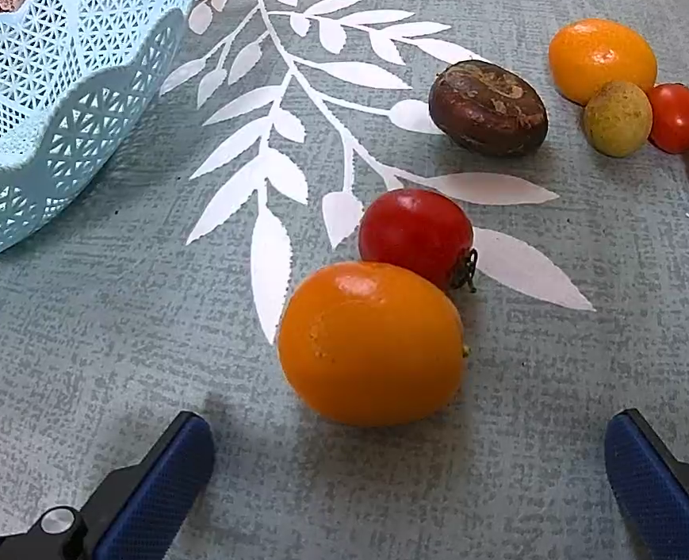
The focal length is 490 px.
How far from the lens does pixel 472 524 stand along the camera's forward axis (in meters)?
0.093

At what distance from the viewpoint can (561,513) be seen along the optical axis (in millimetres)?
91

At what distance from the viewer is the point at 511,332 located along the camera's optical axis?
0.120m

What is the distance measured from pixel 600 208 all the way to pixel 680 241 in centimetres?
2.9

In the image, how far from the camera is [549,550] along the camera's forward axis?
87 mm

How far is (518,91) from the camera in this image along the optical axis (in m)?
0.150

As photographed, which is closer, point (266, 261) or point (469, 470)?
point (469, 470)

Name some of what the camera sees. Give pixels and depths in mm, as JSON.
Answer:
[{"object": "light blue lattice basket", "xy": [13, 126], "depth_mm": 214}, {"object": "brown fruit", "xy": [488, 109], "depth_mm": 143}, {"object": "red tomato", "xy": [416, 232], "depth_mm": 116}, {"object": "small tomato", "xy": [678, 116], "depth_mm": 138}, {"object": "longan", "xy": [616, 117], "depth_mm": 139}]

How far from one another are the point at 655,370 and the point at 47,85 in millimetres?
301

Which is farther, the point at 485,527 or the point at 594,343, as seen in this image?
the point at 594,343

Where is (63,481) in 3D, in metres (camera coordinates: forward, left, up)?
(0.110, 0.079, -0.054)

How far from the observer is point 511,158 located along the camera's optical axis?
0.157m

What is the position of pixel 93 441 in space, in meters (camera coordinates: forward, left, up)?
(0.116, 0.070, -0.043)

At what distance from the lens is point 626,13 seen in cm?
21.1

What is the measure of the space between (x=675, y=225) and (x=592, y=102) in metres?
0.052

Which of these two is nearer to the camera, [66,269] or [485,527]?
[485,527]

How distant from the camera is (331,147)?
171 millimetres
